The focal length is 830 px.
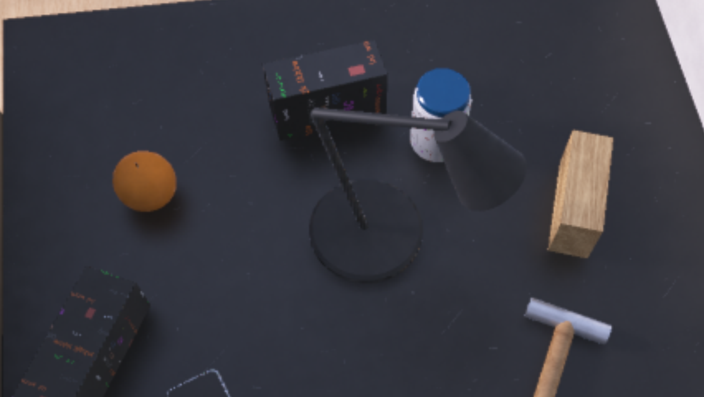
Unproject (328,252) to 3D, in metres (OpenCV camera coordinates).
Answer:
(-0.032, 0.071, 1.111)

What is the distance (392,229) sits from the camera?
112.6cm

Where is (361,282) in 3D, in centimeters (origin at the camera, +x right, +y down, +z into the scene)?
(1.2, 11.0, 110.2)

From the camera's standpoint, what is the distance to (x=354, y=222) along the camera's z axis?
1132 millimetres

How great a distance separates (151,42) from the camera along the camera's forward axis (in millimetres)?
1301

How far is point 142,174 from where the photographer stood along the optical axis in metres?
1.108

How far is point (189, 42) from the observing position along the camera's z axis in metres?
1.301

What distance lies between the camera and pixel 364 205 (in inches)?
45.04

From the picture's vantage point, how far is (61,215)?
1162 mm

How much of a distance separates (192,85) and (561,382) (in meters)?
0.676

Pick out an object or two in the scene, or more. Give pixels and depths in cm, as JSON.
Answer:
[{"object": "jar", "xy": [437, 103], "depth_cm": 109.5}, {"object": "box", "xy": [324, 86], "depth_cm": 113.9}]

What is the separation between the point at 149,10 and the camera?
52.33 inches

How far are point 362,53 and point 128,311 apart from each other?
459 mm
